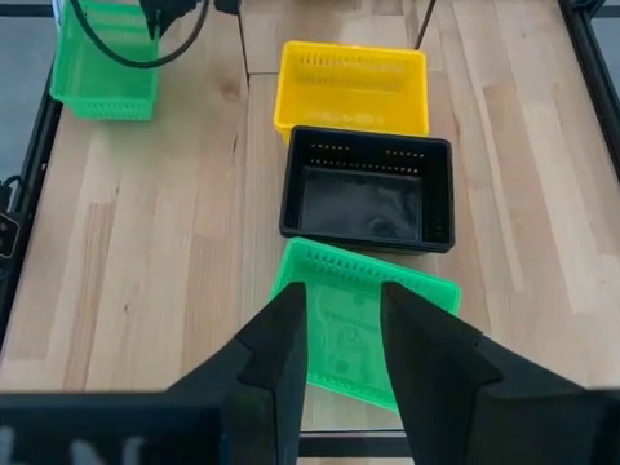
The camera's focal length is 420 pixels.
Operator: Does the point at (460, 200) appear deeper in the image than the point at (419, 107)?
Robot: yep
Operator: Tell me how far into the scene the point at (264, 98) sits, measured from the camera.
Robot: 54.8 cm
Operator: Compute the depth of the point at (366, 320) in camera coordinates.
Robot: 41.9 cm
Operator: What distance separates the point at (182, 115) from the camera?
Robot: 53.4 cm
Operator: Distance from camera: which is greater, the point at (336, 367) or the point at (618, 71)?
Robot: the point at (618, 71)
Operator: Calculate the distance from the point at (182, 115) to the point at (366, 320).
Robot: 34.6 cm
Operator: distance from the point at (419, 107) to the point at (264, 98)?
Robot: 21.8 cm
